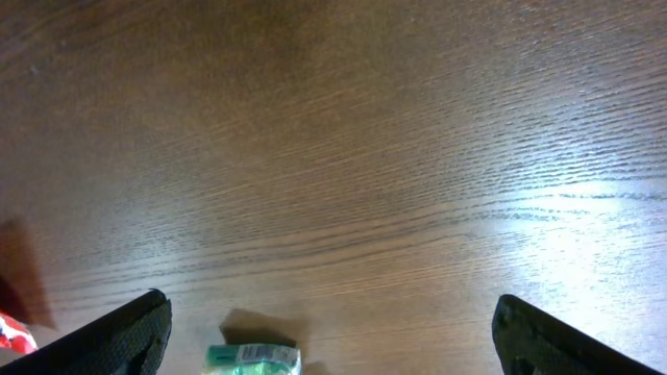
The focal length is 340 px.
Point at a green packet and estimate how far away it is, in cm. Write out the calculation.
Position in the image: (253, 358)
Edges: (205, 359), (300, 359)
Size in pixels = 300 - 205 = 95 px
True size ≈ 7.3 cm
Depth = focal length * true size / size in pixels = 340 * 7.3 / 95 = 26.1 cm
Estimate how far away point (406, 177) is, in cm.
18.7
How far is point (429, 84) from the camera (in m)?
0.163
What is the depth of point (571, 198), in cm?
18.0
